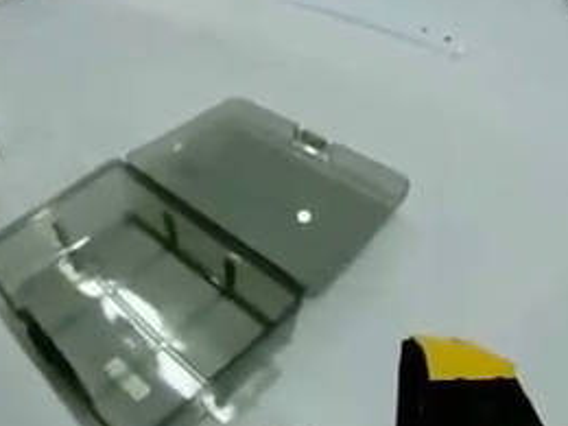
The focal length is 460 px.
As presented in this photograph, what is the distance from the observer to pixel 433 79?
44.8cm

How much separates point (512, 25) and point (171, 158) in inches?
20.10

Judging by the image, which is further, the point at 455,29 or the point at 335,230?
the point at 455,29

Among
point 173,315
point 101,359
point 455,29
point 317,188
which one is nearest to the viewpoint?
point 101,359

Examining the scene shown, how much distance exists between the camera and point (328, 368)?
252 millimetres

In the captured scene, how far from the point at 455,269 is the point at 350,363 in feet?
0.321

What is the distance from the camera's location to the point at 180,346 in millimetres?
255

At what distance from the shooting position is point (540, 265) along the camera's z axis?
0.295m

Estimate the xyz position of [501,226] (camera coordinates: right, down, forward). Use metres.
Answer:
(0.164, 0.015, 0.320)

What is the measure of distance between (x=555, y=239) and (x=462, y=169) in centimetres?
9.9

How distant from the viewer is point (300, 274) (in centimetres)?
25.7

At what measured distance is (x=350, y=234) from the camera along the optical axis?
281 mm

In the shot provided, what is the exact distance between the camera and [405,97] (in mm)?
428

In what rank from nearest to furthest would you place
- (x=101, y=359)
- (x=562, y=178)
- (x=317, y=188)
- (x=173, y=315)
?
1. (x=101, y=359)
2. (x=173, y=315)
3. (x=317, y=188)
4. (x=562, y=178)

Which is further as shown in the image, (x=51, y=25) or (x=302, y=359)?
(x=51, y=25)

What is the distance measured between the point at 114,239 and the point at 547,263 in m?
0.310

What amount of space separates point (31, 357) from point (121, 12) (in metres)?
0.509

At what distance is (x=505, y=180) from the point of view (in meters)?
0.352

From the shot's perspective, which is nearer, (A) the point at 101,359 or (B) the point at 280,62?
(A) the point at 101,359

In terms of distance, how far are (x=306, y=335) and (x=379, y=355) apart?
44 mm

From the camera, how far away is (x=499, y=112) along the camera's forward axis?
0.414 m

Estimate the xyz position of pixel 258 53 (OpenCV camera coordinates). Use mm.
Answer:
(-24, -172, 482)

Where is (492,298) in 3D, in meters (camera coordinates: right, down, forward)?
(0.139, 0.059, 0.281)
